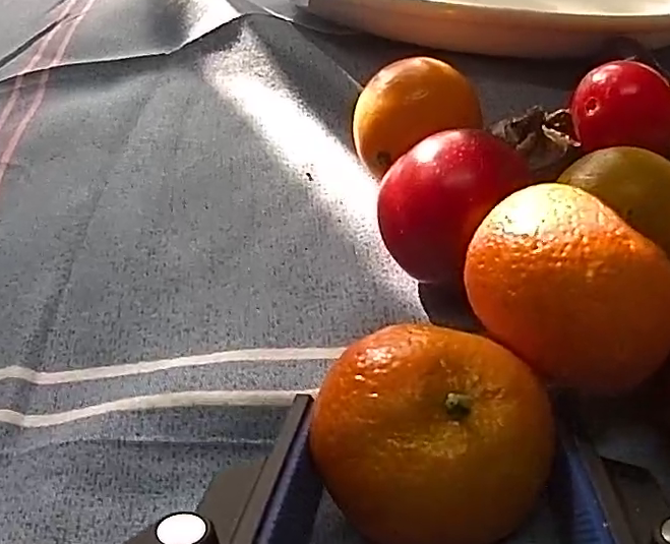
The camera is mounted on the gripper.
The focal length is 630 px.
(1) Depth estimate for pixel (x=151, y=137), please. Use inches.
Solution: Somewhere near 8.4 inches.
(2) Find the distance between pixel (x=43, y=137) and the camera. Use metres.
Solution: Roughly 0.221 metres.
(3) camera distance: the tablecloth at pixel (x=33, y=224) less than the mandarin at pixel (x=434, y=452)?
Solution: no
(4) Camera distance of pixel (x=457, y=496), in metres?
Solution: About 0.093 metres from the camera.
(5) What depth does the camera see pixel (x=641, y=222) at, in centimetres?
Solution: Depth: 13.4 centimetres.
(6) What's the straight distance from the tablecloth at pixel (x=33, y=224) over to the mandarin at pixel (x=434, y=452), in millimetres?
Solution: Best guess: 152 millimetres.
